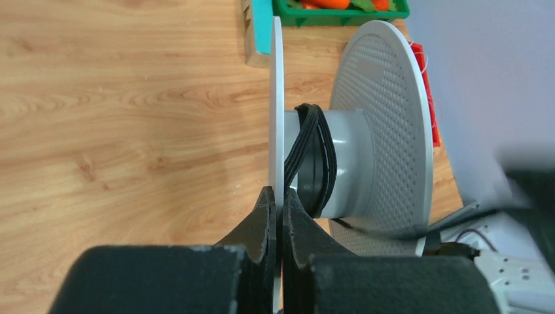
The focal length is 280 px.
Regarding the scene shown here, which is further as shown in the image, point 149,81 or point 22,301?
point 149,81

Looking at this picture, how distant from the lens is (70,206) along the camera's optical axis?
35.5 centimetres

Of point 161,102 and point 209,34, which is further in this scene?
point 209,34

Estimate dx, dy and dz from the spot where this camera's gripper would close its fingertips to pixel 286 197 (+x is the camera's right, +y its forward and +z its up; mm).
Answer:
(3, -25, 1)

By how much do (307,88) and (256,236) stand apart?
51.6 cm

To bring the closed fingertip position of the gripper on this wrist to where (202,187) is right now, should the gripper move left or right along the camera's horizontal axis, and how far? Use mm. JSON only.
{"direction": "left", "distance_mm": 122}

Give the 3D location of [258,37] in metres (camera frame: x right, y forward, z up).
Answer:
(-0.041, 0.477, 0.207)

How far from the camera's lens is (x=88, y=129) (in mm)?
380

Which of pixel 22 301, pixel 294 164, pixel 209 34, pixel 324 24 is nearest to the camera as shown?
pixel 294 164

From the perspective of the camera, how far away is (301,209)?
0.111 m

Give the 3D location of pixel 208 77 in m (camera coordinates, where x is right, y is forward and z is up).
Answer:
(-0.125, 0.475, 0.138)

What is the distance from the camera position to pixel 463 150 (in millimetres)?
773

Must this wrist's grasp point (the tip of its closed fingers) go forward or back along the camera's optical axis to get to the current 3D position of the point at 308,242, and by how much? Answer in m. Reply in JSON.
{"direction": "back", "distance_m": 0.070}

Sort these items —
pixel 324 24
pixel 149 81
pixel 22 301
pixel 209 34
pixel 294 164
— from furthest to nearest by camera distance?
pixel 324 24 > pixel 209 34 > pixel 149 81 > pixel 22 301 > pixel 294 164

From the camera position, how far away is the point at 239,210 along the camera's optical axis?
456 millimetres

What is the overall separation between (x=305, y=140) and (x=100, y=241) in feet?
1.130

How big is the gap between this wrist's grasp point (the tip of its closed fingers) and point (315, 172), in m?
0.026

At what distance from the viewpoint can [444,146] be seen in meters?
0.764

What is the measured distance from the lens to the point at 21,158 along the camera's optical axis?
0.342 metres

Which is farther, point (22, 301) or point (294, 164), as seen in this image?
point (22, 301)

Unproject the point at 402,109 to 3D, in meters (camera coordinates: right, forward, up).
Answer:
(0.059, 0.138, 0.024)

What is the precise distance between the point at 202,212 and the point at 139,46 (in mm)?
273

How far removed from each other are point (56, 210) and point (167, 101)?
20.5cm

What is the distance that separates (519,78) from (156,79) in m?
0.764

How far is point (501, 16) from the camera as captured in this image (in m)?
0.639

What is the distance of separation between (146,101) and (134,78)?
3.9 cm

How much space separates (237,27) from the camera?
52.0 centimetres
